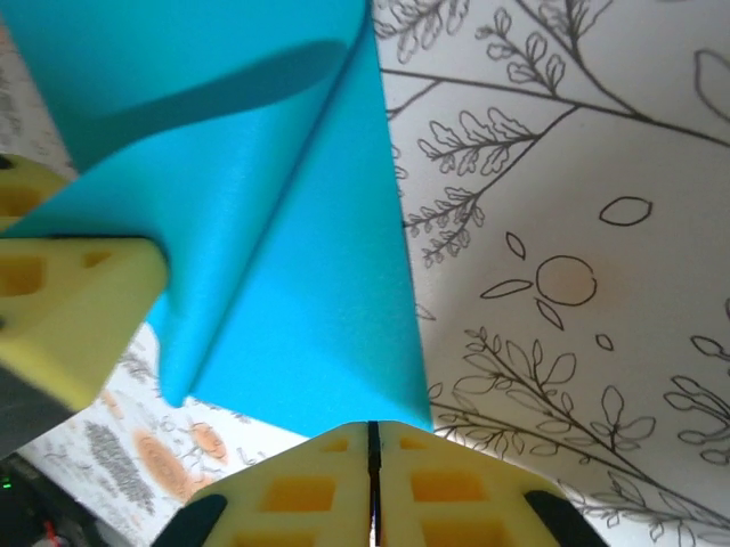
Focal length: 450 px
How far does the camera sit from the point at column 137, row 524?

Roughly 27.0 centimeters

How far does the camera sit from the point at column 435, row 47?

Roughly 6.7 centimeters

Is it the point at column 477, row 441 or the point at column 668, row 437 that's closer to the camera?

The point at column 668, row 437

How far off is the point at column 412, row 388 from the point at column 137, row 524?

Roughly 26.4 centimeters

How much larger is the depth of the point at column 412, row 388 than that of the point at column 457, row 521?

Roughly 3.9 centimeters

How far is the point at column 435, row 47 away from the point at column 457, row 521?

Roughly 6.7 centimeters

